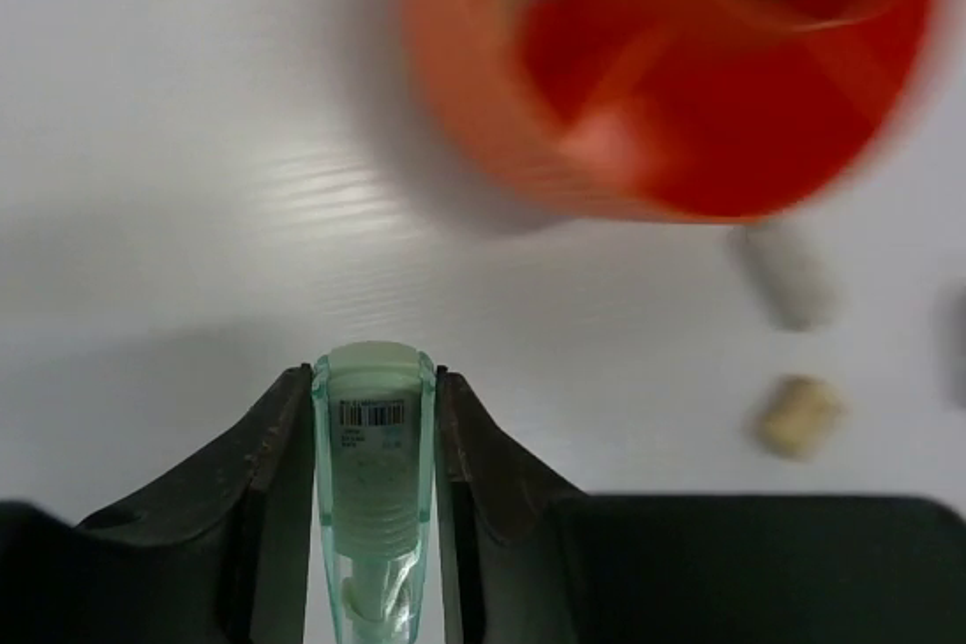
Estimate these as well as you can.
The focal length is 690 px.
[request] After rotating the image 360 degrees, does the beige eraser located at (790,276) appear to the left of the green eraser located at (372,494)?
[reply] No
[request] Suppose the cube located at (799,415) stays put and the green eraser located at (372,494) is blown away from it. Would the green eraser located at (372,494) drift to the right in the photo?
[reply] No
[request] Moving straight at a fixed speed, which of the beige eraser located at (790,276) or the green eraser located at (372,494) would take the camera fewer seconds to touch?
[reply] The green eraser
